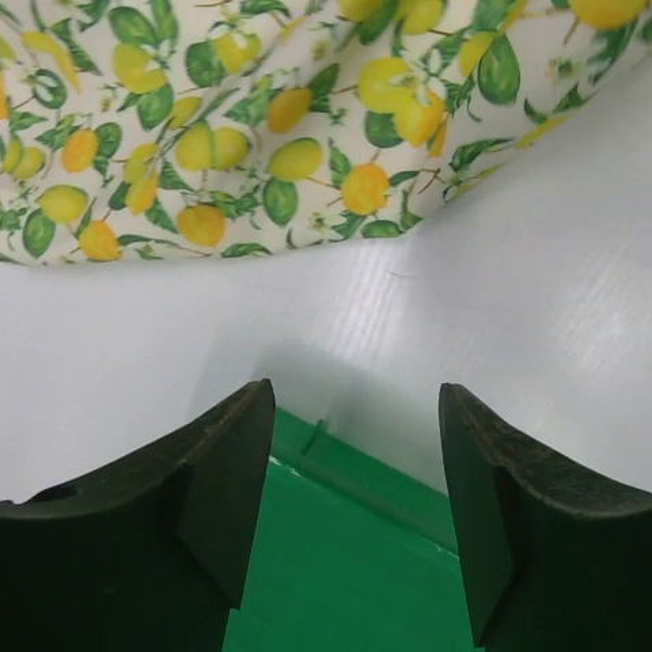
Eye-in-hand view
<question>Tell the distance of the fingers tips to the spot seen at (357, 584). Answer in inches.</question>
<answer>8.1 inches.</answer>
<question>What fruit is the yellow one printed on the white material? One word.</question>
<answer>Lemon</answer>
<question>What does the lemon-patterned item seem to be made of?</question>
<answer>Fabric</answer>
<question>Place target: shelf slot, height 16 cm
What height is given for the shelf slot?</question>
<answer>16 cm</answer>
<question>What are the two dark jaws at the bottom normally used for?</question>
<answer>Gripping objects</answer>
